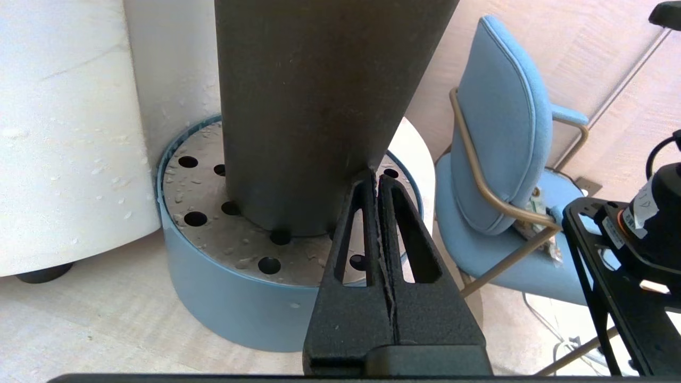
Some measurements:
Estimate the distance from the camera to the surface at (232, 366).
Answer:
155 mm.
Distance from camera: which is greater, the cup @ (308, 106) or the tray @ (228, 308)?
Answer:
The tray.
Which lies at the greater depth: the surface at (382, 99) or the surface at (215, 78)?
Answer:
The surface at (215, 78).
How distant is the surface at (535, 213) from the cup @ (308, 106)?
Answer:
612 mm.
